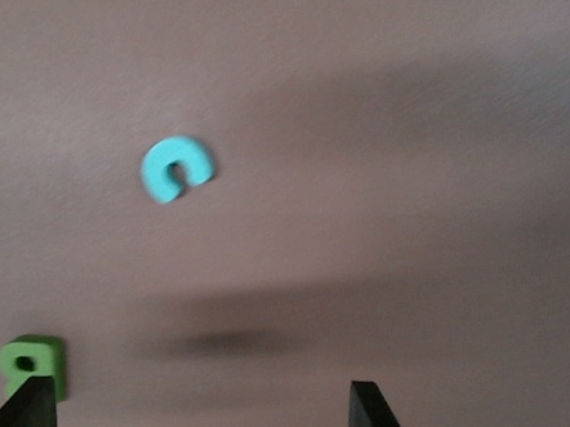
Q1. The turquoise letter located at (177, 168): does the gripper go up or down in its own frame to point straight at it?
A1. Up

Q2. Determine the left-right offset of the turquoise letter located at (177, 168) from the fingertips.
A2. Left 1.2 cm

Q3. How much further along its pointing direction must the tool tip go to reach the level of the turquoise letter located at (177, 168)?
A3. 3.9 cm

